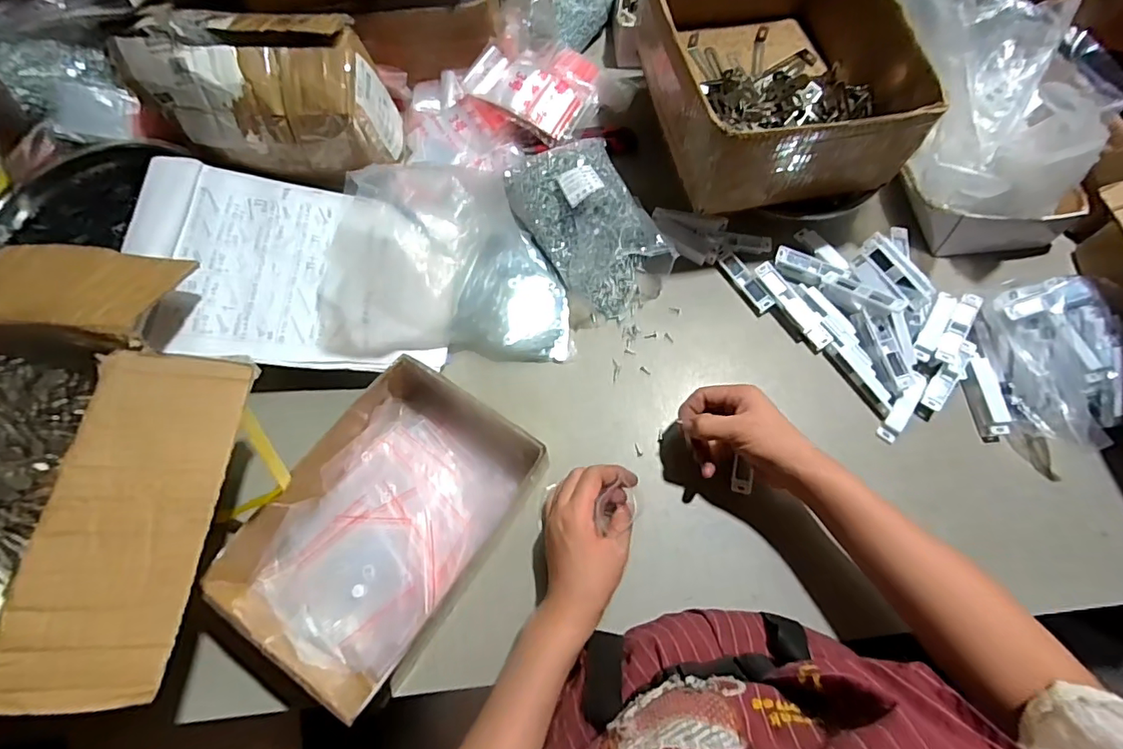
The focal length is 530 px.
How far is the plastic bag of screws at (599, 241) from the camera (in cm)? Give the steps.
Endpoints: (525, 156), (629, 319)
Physical size ≈ 23.2 cm
Apparent size = sqrt((629 - 525)^2 + (319 - 156)^2) = 193 px
Depth = focal length * physical size / apparent size = 530 * 23.2 / 193 = 63.7 cm
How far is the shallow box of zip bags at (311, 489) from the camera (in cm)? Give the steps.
Endpoints: (490, 407), (278, 671)
Physical size ≈ 30.9 cm
Apparent size = sqrt((490 - 278)^2 + (671 - 407)^2) = 339 px
Depth = focal length * physical size / apparent size = 530 * 30.9 / 339 = 48.3 cm
